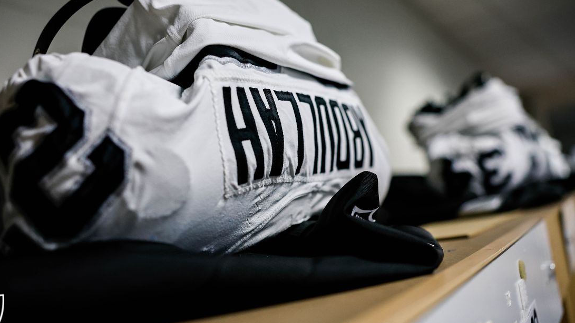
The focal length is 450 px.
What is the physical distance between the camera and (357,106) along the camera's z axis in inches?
21.6

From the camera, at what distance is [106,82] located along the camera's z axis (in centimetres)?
27

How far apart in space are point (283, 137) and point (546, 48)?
3.34m

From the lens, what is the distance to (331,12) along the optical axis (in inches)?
46.7

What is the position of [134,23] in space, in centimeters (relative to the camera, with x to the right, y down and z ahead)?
(-14, -13, 40)

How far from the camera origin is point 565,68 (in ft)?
12.1

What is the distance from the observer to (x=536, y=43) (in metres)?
3.00

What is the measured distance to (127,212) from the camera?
0.26 meters

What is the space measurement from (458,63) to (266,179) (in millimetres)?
2823

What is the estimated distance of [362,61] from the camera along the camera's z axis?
60.0 inches

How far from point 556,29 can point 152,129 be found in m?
3.14

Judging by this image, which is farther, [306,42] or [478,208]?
[478,208]

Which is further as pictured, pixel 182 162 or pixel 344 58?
pixel 344 58

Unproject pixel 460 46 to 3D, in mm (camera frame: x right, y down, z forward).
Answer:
(1114, -744, 2923)

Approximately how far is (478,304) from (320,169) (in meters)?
0.21

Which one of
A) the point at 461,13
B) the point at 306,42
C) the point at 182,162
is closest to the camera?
the point at 182,162

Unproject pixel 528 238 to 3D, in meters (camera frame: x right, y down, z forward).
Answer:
(0.23, 0.07, 0.44)

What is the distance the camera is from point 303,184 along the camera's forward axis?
0.41 m

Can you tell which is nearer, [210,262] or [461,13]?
[210,262]

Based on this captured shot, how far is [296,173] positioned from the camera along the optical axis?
40cm

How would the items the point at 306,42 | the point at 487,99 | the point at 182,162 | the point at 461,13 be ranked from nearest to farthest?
the point at 182,162, the point at 306,42, the point at 487,99, the point at 461,13

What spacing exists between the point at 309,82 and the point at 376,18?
1.37 m

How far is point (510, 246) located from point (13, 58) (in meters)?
0.54
